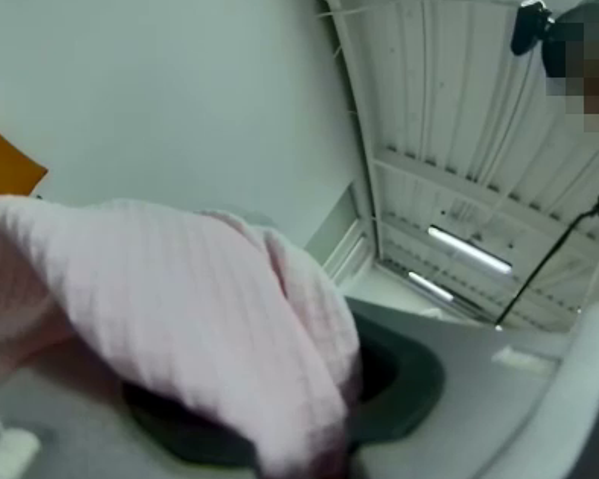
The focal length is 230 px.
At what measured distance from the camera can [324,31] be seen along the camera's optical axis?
128.7 cm

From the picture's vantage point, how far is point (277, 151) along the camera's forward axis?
5.396 ft

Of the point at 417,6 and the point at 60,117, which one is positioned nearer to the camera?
the point at 60,117

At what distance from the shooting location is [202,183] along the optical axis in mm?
1313

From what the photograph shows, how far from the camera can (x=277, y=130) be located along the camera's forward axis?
152.3cm

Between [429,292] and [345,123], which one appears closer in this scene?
[345,123]

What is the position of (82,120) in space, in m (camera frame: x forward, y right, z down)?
(0.637, -0.932, -0.464)

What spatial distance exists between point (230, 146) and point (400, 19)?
1484 millimetres

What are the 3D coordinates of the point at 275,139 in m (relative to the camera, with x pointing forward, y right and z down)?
(1.561, -0.163, -0.731)

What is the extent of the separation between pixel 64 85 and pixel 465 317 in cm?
741.8

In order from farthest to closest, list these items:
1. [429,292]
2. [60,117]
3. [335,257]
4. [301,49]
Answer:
[429,292]
[335,257]
[301,49]
[60,117]

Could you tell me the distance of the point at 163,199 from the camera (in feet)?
3.84

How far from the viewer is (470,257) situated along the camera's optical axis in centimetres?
359.5

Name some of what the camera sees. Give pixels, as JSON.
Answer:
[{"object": "cloth", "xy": [155, 320]}]

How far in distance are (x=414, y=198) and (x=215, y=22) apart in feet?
10.59

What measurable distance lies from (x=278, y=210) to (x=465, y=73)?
1.84 m

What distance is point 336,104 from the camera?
185.8cm

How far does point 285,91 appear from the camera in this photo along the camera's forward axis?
4.506 feet
